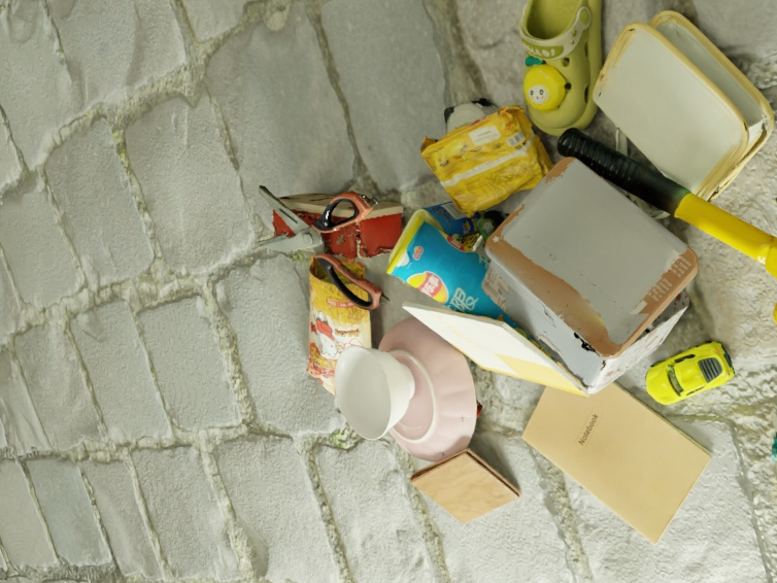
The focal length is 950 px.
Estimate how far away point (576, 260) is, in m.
0.86
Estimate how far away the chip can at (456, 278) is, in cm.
103.6
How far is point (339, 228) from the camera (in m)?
1.16
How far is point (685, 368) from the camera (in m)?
0.97
